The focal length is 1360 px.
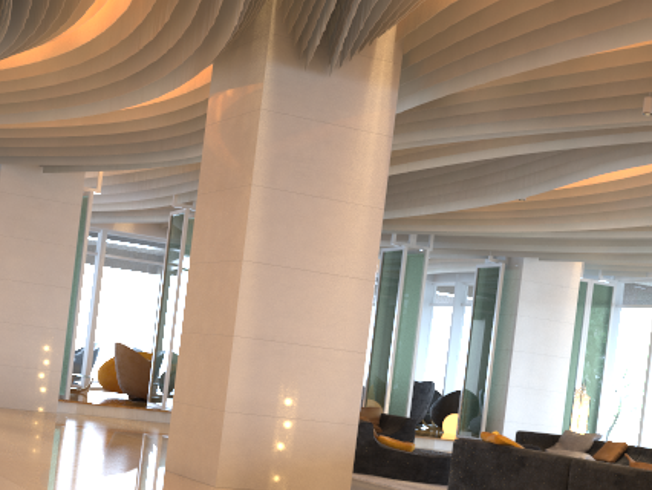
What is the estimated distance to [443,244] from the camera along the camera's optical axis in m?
23.9

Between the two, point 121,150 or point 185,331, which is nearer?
point 185,331

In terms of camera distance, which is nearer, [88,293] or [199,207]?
[199,207]

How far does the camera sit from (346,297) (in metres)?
11.6

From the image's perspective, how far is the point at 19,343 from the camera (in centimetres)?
1993

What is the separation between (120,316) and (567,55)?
1970 cm

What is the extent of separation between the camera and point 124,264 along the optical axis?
28.7 m

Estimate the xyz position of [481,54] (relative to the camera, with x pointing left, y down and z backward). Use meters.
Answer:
(-1.23, -1.50, -10.98)

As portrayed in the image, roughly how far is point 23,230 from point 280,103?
9618mm

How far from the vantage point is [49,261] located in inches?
795

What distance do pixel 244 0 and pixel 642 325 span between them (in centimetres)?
1689

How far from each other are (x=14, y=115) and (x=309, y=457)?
6647 millimetres

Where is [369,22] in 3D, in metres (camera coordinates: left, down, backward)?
(-0.33, -1.69, -10.63)

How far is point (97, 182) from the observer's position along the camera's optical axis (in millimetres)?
21063

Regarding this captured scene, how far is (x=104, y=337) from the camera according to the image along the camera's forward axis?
28.4 m

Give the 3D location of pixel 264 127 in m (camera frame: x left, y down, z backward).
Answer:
(0.51, -0.95, -11.31)

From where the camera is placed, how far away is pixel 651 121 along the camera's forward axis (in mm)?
11901

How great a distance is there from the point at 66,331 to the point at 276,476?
10.3 meters

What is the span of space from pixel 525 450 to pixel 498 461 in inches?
15.0

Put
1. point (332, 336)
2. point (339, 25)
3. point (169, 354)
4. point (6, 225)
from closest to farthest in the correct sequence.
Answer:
point (339, 25) < point (332, 336) < point (6, 225) < point (169, 354)

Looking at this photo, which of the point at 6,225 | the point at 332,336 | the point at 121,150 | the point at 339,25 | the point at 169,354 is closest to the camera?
the point at 339,25

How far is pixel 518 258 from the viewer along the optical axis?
79.0 ft

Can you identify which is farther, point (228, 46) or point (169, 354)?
point (169, 354)
